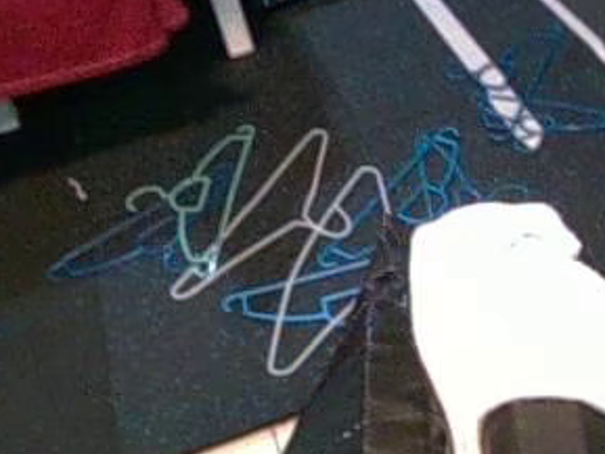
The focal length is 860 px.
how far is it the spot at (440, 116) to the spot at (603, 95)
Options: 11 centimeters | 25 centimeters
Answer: 25 centimeters
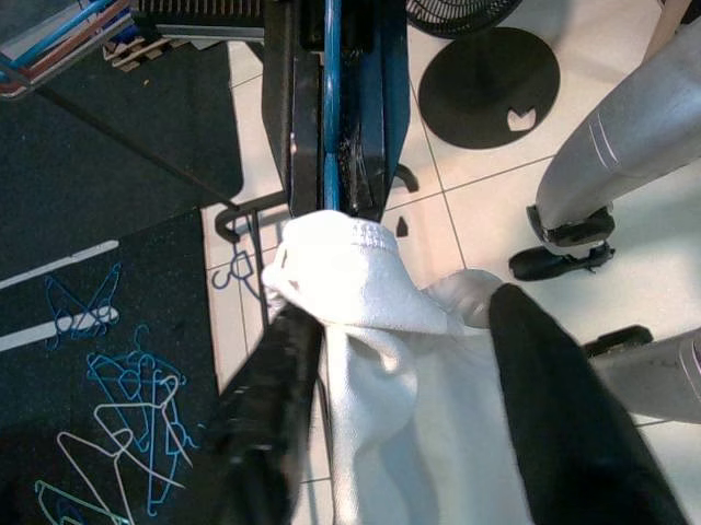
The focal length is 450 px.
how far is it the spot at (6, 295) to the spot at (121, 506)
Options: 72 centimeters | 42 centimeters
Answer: 72 centimeters
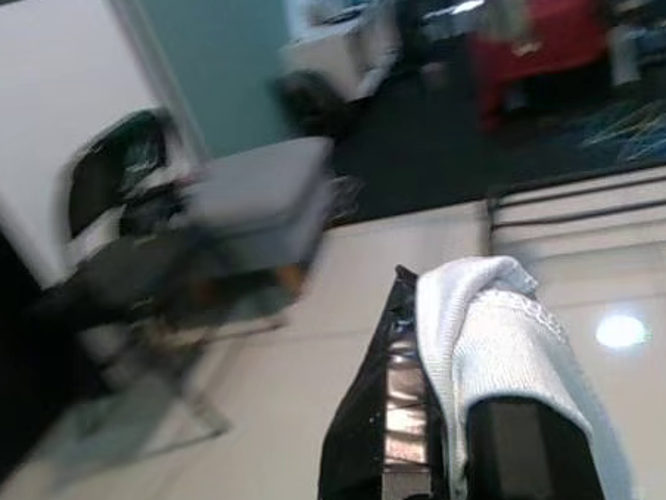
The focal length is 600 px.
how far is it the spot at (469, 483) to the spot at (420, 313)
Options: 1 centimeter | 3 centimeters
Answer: 3 centimeters
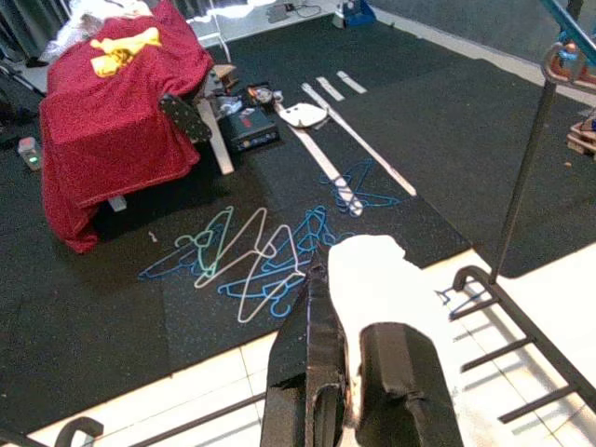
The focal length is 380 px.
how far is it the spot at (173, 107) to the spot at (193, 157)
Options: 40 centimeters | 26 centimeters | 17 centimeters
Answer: 17 centimeters
